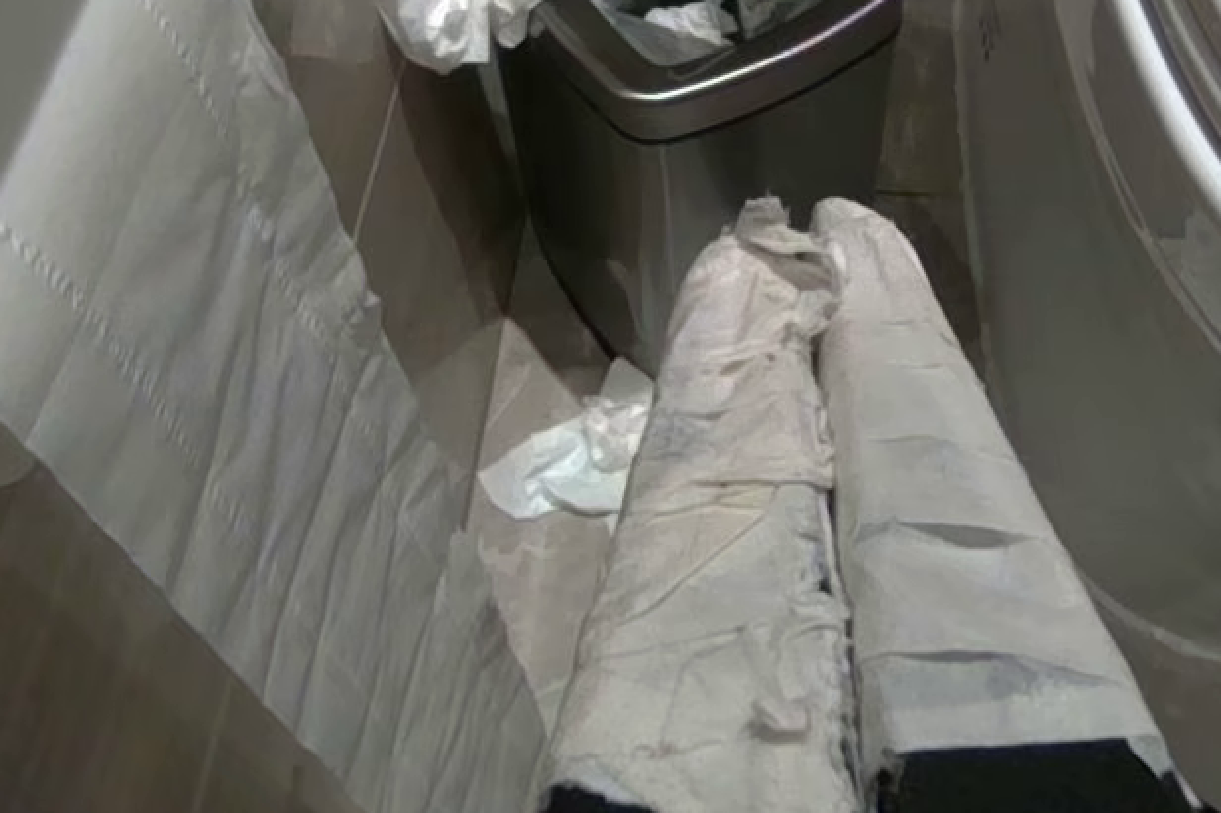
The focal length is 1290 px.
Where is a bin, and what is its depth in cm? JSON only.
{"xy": [668, 125], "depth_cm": 61.4}
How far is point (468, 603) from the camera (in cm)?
43.3
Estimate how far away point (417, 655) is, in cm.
38.1
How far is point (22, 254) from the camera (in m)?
0.189
